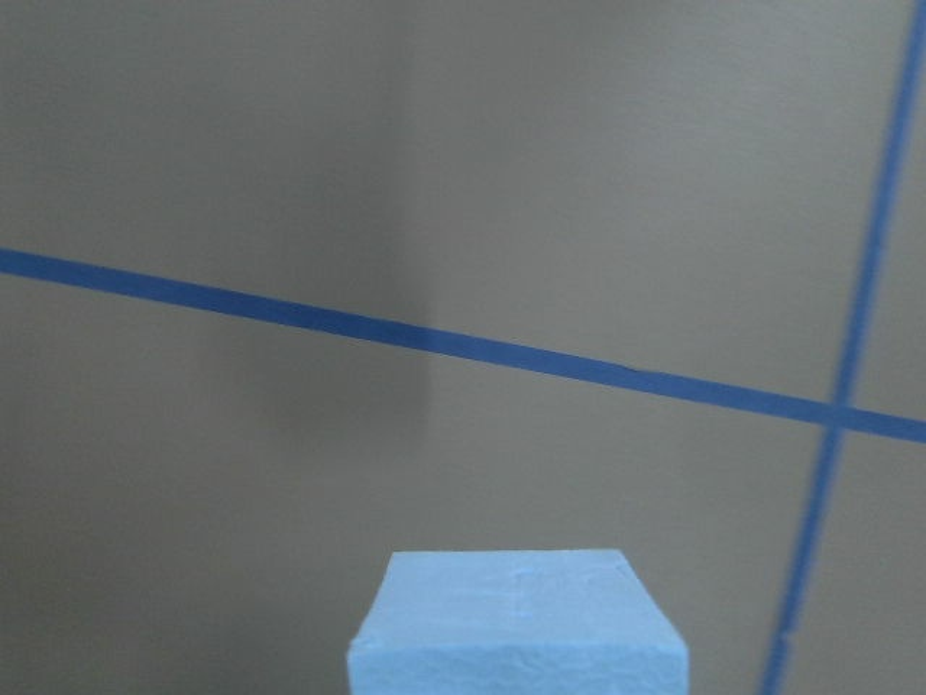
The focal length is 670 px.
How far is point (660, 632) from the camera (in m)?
0.107
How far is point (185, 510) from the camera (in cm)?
24.9
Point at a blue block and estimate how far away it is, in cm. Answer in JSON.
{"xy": [512, 621], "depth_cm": 10.9}
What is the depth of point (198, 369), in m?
0.244
